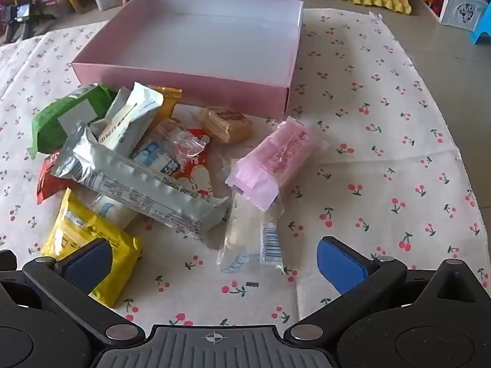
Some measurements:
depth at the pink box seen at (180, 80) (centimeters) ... 30.1
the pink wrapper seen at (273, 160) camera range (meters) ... 0.238
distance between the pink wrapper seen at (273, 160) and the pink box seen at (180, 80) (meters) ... 0.127
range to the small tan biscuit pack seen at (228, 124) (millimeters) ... 269
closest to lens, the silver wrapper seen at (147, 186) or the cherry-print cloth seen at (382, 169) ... silver wrapper
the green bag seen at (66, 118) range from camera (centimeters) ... 27.6
